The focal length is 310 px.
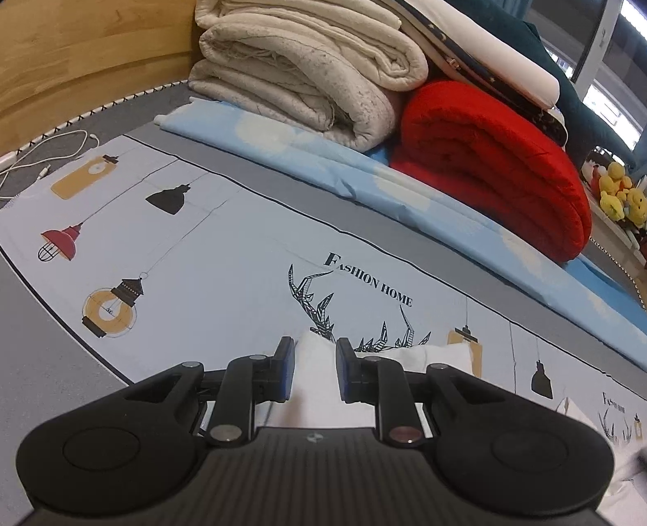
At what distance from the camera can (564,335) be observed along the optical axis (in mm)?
465

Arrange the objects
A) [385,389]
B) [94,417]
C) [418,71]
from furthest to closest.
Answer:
1. [418,71]
2. [385,389]
3. [94,417]

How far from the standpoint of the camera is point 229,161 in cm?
50.7

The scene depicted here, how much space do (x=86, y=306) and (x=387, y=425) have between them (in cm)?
32.3

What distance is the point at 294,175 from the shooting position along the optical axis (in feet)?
1.723

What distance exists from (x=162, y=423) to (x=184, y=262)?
0.998 feet

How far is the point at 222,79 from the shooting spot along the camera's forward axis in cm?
66.0

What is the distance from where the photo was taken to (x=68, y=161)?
37.8cm

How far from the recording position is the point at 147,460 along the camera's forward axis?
4.4cm

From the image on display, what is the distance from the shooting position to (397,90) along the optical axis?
598 mm

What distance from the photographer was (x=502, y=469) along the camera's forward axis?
4.2 cm

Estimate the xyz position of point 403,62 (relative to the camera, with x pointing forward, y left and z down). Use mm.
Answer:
(554, -178, -446)

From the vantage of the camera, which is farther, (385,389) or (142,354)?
(142,354)

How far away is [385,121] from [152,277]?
547mm

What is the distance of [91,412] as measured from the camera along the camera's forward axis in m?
0.053

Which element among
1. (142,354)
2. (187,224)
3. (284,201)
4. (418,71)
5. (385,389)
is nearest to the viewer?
(385,389)

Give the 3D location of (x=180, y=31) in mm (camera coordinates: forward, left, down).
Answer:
(585, 385, -639)

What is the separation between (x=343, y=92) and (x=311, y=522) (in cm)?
65.7

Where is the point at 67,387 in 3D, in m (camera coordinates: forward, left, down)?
(0.188, 0.236, 0.113)

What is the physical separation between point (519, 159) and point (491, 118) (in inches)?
4.22

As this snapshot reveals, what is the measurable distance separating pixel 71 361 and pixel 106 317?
2.45 inches

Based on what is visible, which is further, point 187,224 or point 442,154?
point 442,154
